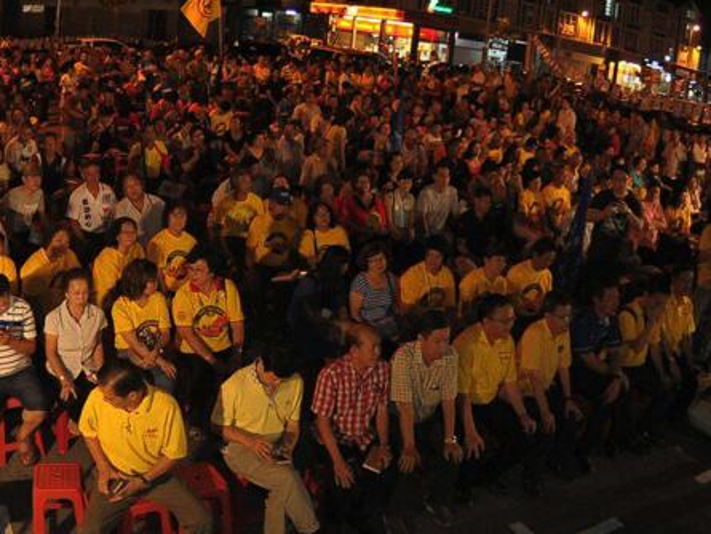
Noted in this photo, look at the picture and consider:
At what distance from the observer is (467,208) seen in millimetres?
12101

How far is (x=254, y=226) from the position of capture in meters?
9.54

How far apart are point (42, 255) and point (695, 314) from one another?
731 centimetres

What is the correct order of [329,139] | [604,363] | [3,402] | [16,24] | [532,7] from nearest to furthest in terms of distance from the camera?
[3,402] → [604,363] → [329,139] → [16,24] → [532,7]

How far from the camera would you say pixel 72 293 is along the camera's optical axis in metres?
6.68

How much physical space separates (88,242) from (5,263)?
80.6 inches

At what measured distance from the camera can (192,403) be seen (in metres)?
7.89

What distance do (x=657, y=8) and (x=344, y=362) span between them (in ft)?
257

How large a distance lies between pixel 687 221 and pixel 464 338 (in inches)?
295

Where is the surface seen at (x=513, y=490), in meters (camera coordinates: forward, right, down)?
(7.75, 1.30, 1.86)

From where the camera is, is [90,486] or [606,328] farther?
[606,328]

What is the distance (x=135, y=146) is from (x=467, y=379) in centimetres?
736

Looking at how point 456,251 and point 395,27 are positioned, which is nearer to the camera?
point 456,251

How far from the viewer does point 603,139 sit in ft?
59.9

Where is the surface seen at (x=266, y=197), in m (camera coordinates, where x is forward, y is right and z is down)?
(10.82, -1.11, -0.86)

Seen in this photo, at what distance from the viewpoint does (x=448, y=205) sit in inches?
452

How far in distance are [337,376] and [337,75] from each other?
60.3ft

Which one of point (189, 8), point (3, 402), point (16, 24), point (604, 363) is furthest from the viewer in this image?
point (16, 24)

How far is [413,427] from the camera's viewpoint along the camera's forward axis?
6.73 meters

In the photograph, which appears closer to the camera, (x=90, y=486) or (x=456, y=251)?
(x=90, y=486)

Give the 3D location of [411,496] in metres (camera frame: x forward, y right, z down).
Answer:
(7.29, 0.43, 1.82)

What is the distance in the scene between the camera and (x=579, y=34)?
2711 inches

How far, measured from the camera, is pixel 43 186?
11.7 meters
